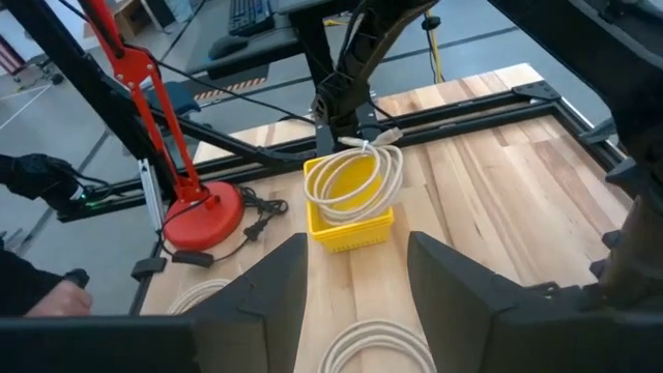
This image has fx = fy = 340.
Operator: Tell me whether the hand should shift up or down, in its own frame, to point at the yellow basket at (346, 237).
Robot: down
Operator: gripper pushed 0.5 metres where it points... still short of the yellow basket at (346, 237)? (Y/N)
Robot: N
